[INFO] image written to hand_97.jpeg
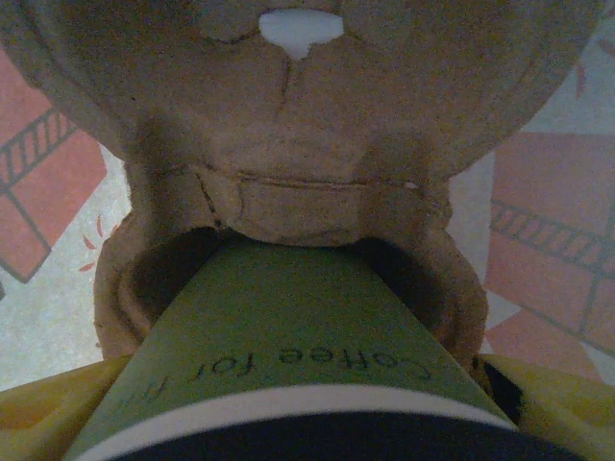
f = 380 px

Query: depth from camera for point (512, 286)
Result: 139 millimetres
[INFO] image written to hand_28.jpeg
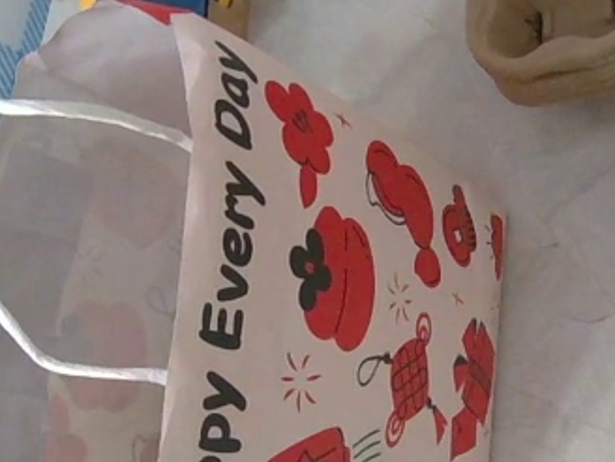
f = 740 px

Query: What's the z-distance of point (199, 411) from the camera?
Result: 211 millimetres
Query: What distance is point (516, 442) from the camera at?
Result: 418 millimetres
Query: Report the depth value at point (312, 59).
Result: 610 millimetres
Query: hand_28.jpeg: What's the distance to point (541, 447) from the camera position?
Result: 408 millimetres
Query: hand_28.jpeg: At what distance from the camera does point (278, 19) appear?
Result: 647 millimetres
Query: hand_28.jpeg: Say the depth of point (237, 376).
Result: 225 millimetres
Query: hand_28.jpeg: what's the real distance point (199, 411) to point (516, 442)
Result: 267 millimetres
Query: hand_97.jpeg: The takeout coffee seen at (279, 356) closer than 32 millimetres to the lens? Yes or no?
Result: no
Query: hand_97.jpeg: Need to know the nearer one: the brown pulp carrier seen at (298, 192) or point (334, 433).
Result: point (334, 433)
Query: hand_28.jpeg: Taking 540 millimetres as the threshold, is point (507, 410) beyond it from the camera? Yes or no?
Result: no
